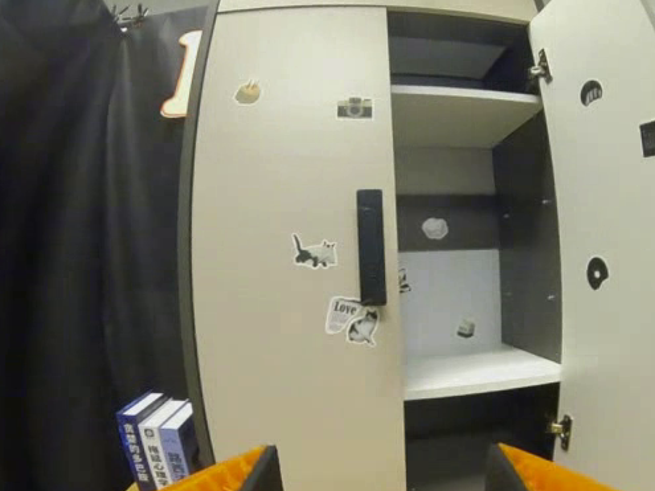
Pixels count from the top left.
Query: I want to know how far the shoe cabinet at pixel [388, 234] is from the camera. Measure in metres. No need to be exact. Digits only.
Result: 0.49
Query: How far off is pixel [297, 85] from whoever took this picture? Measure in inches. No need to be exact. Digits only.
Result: 20
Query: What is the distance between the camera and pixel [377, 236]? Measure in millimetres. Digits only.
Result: 463
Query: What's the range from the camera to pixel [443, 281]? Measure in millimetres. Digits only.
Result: 793
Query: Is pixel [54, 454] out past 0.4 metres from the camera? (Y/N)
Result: Y
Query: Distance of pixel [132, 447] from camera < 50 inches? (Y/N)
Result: Y
